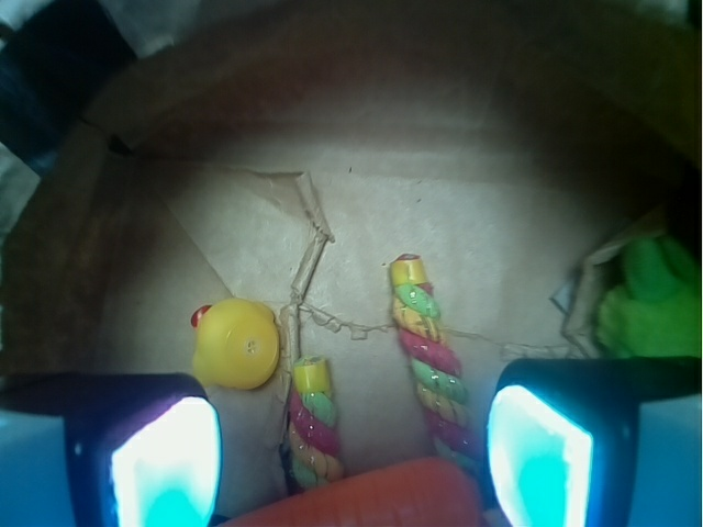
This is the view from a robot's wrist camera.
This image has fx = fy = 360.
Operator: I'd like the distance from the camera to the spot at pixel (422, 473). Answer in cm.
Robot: About 11.4 centimetres
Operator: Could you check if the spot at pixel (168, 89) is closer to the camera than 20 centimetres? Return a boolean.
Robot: True
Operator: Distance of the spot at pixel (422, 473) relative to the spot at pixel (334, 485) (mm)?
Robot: About 29 millimetres
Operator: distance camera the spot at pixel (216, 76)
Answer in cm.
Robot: About 13.4 centimetres
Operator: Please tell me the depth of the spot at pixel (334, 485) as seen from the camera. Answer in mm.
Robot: About 118 millimetres
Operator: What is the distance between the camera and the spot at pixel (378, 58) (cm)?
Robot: About 13.0 centimetres
